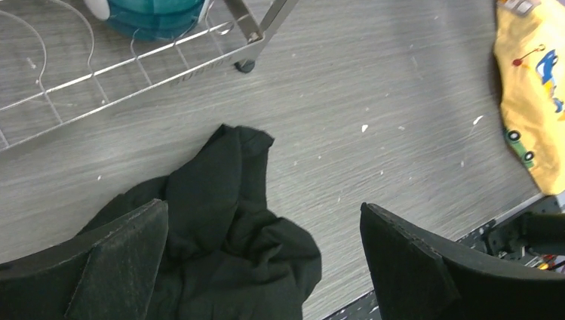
- nearer the camera? the spot at pixel (257, 130) or the spot at pixel (421, 294)
- The closer one is the spot at pixel (421, 294).
- Find the distance between the spot at pixel (297, 226) and the camera. Use mm.
- The depth is 316 mm.
- Tell me how far into the scene the spot at pixel (545, 242) sits, measured from the camera. Use mm.
- The depth is 482 mm.
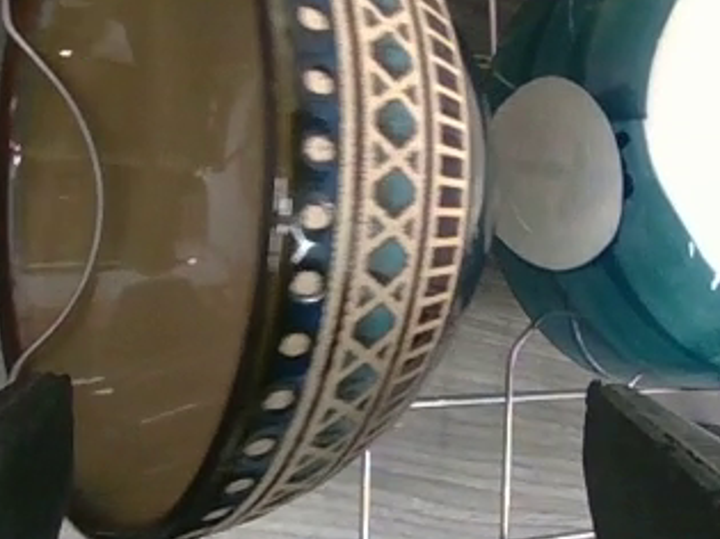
- nearer the camera? the spot at pixel (35, 531) or the spot at pixel (613, 339)
- The closer one is the spot at pixel (35, 531).
- Find the distance between the spot at pixel (268, 58) and the camera. Use mm.
- The depth is 107 mm.
- Tell me how far into the scene the spot at pixel (552, 186) sits, measured from the camera. Use mm.
- The depth is 212 mm.
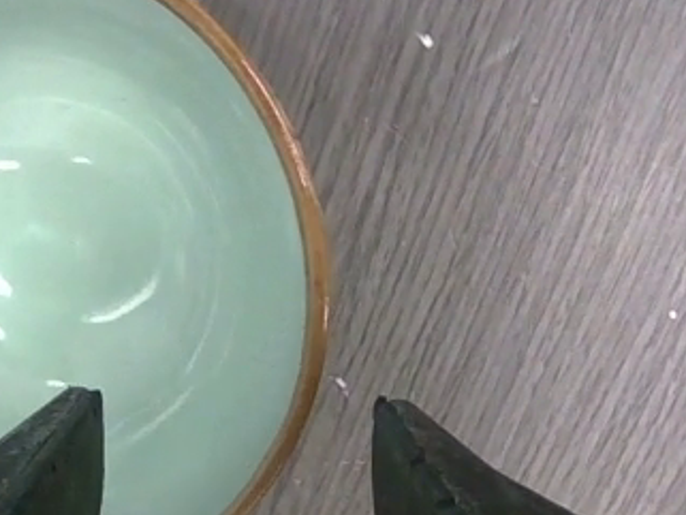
- Find the distance between the spot at pixel (340, 148) and the camera. Use mm.
- The depth is 204 mm.
- Tell me how far into the scene the spot at pixel (240, 304) sits, measured from the camera. Use mm.
- The depth is 180 mm.
